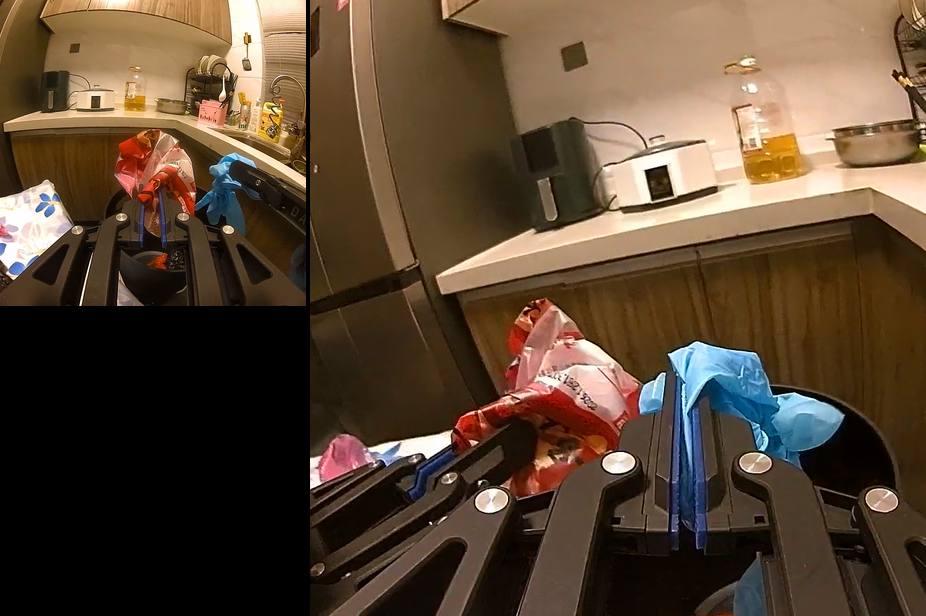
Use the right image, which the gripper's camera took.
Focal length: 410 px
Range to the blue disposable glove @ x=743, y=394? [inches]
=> 4.8
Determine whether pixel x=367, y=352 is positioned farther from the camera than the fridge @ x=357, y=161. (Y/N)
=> Y
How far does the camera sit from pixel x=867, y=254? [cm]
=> 62.9
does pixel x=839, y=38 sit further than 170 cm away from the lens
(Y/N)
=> N
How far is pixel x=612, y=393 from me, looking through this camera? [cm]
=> 16.4
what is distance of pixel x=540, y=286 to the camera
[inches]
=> 34.8
